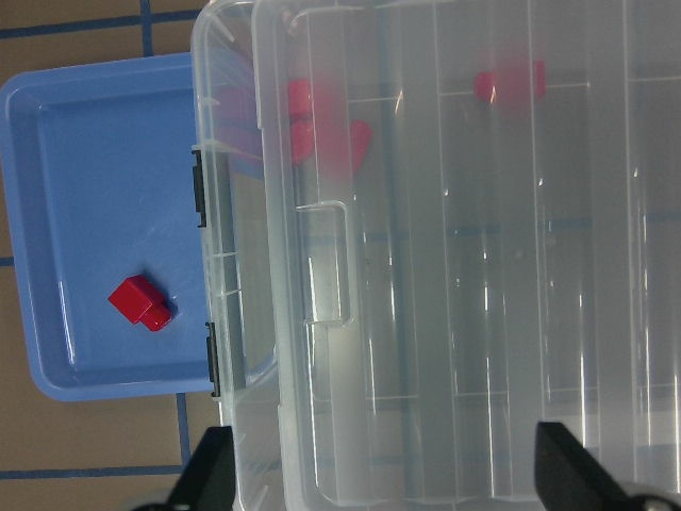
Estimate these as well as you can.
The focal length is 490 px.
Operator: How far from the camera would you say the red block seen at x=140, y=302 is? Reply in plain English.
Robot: It's 485 mm away.
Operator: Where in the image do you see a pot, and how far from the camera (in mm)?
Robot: No pot in view, so I can't say.
